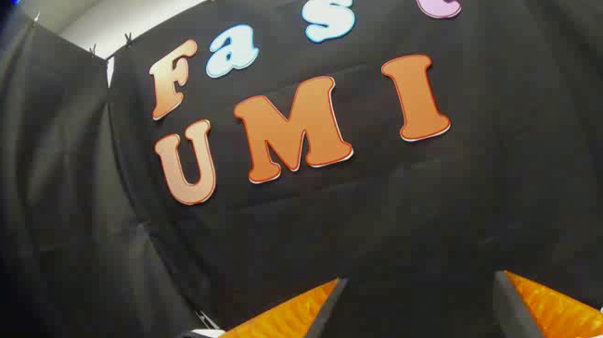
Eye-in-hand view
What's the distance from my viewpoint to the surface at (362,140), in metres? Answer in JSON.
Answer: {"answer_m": 1.007}
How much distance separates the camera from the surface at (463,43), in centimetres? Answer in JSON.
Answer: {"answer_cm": 94.2}
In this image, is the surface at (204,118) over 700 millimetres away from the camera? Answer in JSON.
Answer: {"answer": true}
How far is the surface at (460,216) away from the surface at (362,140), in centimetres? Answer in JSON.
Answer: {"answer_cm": 44.6}
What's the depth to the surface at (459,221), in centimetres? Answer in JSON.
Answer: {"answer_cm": 89.1}
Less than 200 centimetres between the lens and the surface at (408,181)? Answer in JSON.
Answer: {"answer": true}
